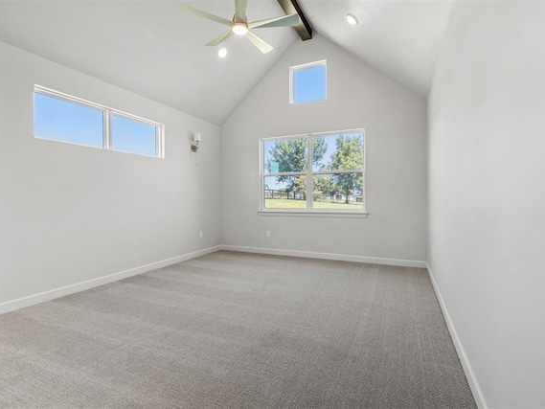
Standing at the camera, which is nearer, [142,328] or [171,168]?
[142,328]

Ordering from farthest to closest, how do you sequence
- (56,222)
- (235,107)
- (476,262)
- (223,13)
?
(235,107) → (223,13) → (56,222) → (476,262)

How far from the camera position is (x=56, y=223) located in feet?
10.3

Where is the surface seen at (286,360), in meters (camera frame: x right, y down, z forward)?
(0.10, 1.07, 1.91)

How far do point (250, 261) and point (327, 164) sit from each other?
2.19m

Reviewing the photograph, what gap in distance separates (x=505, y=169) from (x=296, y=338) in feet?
5.85

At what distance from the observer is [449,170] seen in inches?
91.7

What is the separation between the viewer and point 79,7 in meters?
2.72

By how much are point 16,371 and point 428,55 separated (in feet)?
14.7

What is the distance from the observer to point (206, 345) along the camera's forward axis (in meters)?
2.11

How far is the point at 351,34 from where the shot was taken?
3810 mm

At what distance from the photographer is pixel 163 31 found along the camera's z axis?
3.41 m

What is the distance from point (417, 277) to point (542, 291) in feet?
10.6

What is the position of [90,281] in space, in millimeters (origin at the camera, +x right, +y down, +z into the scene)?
(-2254, 948, 3449)

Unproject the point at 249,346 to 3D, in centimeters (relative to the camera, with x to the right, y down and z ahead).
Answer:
(-17, 107, 210)

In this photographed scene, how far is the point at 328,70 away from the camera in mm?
4861

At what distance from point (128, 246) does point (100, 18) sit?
2758 millimetres

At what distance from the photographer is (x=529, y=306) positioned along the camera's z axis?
97 cm

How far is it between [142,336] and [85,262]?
1.74 metres

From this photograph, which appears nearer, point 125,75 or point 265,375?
point 265,375

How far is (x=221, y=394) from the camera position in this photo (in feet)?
5.22

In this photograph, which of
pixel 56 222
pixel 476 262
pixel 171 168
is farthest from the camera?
pixel 171 168
